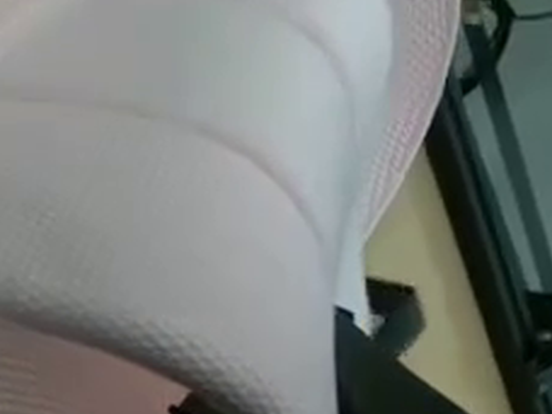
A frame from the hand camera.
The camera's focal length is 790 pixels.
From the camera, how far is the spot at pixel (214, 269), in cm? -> 7.6 centimeters.
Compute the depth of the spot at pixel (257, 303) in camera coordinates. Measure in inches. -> 3.0 inches.
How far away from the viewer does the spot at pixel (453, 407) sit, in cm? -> 7.7 centimeters.
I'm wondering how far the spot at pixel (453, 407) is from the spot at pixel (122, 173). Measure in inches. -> 1.6 inches.
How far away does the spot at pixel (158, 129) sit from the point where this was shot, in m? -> 0.087 meters.
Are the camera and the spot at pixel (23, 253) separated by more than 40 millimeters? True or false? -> True.
